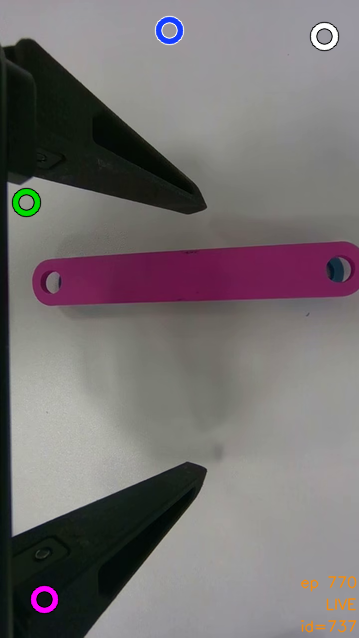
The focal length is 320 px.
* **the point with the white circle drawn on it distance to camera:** 12.8 cm
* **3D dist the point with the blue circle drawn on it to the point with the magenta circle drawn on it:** 19.6 cm
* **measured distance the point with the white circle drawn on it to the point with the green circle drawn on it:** 14.5 cm
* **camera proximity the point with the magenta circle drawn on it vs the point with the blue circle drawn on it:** The point with the magenta circle drawn on it
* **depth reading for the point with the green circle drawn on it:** 15.0 cm
